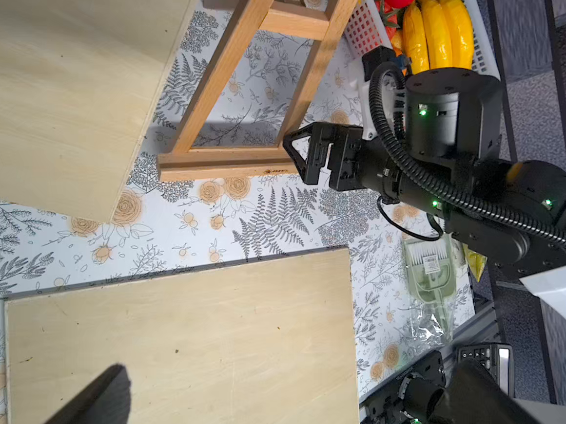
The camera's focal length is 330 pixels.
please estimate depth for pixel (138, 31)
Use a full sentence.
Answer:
From the viewpoint of this photo, pixel (138, 31) is 16.7 cm away.
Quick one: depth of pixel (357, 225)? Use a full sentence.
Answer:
The scene depth at pixel (357, 225) is 57.7 cm.
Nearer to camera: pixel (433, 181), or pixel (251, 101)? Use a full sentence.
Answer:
Of pixel (251, 101) and pixel (433, 181), the one nearer the lens is pixel (433, 181).
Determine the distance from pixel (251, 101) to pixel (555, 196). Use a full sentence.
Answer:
Pixel (555, 196) lies at a distance from pixel (251, 101) of about 37.0 cm.
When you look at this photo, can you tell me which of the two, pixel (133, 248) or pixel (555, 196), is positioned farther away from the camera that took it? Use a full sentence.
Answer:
Between pixel (133, 248) and pixel (555, 196), the more distant from the lens is pixel (133, 248).
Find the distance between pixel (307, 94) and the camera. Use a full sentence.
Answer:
The z-distance from the camera to pixel (307, 94) is 35.8 cm.
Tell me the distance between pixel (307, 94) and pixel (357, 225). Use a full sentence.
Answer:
distance from pixel (307, 94) to pixel (357, 225) is roughly 28.2 cm
